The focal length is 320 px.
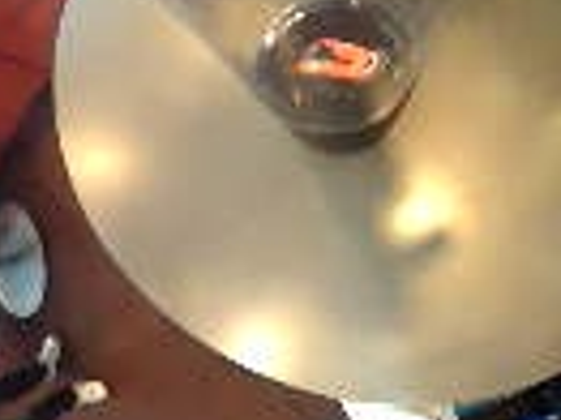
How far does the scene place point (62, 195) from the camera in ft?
4.46

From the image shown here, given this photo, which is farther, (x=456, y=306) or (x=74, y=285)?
(x=74, y=285)

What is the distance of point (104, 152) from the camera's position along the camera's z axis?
359 millimetres

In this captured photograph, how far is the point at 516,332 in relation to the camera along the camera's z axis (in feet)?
0.87

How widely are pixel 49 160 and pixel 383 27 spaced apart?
1.73m

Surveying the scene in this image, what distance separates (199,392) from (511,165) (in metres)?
1.37

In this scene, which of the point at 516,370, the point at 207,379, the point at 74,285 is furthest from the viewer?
the point at 74,285

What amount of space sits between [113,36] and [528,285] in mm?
551

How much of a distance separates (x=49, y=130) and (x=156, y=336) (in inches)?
44.20

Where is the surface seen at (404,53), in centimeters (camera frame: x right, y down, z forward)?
(5.0, -6.7, 12.4)

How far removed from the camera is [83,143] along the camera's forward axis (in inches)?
14.41

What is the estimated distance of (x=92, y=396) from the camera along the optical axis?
126.5cm

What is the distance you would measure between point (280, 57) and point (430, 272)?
253mm

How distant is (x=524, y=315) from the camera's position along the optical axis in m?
0.26

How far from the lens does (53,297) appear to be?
1382 millimetres

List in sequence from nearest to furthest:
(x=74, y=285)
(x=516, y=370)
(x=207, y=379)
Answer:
(x=516, y=370) → (x=207, y=379) → (x=74, y=285)

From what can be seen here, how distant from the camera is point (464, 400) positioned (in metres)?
0.28

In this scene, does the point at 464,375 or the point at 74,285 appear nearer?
the point at 464,375

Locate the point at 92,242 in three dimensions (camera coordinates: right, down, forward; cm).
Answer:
(-84.1, 11.9, 131.7)

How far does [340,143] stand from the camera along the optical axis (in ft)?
0.95

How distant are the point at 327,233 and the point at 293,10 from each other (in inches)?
9.47

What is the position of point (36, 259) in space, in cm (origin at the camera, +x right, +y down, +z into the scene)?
(-124.0, 20.2, 138.7)

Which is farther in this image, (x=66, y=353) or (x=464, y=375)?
(x=66, y=353)
